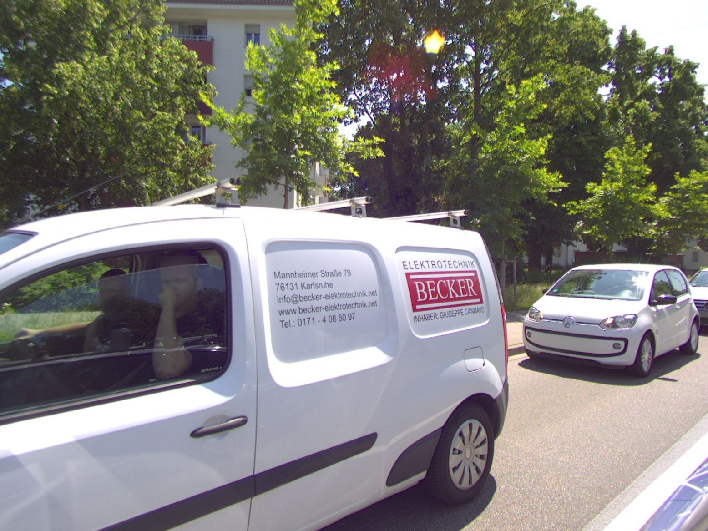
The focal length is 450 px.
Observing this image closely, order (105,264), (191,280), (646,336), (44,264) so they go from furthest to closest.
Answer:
(646,336), (191,280), (105,264), (44,264)

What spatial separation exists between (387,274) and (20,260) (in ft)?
5.62

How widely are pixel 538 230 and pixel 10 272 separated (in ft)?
90.8

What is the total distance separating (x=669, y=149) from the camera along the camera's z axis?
32.3 metres

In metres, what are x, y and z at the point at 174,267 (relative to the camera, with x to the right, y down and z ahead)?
(-0.82, 0.01, 2.03)

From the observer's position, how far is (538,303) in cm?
708

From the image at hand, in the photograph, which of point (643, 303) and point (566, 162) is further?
point (566, 162)

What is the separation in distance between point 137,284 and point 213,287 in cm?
40

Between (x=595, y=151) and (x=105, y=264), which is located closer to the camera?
(x=105, y=264)

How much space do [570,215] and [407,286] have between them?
25019 millimetres

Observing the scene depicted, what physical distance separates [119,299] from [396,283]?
1.54 meters

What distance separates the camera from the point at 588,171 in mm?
24327

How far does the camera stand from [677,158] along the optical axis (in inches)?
1271

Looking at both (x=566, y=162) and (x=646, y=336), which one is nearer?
(x=646, y=336)

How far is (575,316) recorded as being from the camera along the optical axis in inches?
251

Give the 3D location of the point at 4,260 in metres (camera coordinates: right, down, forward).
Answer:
(-1.14, -0.02, 1.42)

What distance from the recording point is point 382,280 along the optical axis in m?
2.52

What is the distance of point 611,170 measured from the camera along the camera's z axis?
1925cm

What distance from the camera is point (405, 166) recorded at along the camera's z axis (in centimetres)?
1643

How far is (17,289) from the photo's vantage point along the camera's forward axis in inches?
56.4

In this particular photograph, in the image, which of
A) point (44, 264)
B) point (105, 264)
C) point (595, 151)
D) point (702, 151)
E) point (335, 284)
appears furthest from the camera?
point (702, 151)

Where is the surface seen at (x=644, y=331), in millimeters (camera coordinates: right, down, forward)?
(3756, 815, 6049)

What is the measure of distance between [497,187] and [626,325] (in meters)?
7.86
